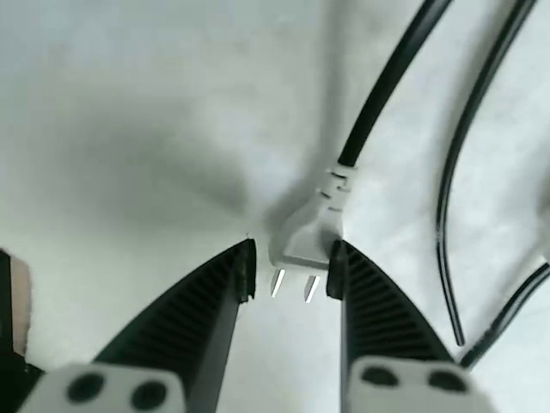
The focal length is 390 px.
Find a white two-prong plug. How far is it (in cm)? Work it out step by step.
Pixel: (301, 247)
Edge pixels: (285, 221), (334, 240)
Span in the image = √((334 − 285)² + (240 − 221)²) = 53 px
Physical span ≈ 1.7 cm
Depth = focal length × physical span / span in the image = 390 × 1.7 / 53 = 12.5 cm
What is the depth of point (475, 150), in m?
0.122
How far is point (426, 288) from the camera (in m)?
0.150
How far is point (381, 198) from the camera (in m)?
0.131
